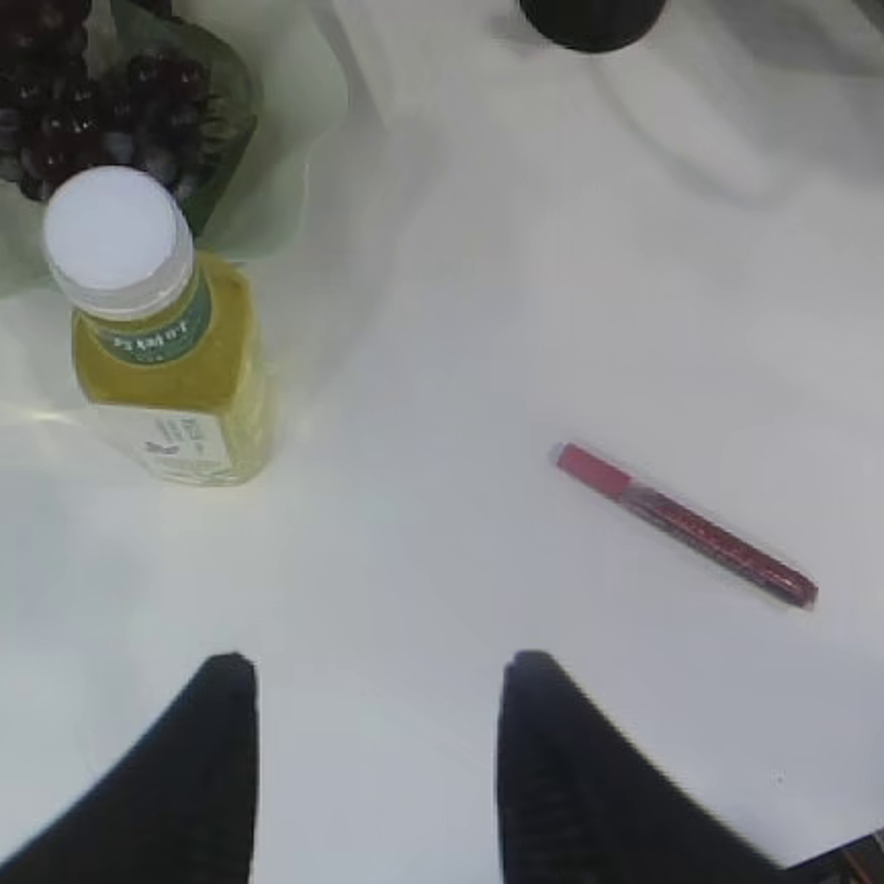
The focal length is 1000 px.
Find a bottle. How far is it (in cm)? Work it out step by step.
Location: (166, 336)
Opposite edges: (74, 349), (252, 304)
Size in the image = sqrt((252 - 74)**2 + (349 - 304)**2) = 184 px
Physical size ~ 6.4 cm
Distance = focal length * physical size / size in the image = 1000 * 6.4 / 184 = 34.8 cm
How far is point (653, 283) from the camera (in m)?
0.503
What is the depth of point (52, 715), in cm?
45.0
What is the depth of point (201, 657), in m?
0.456
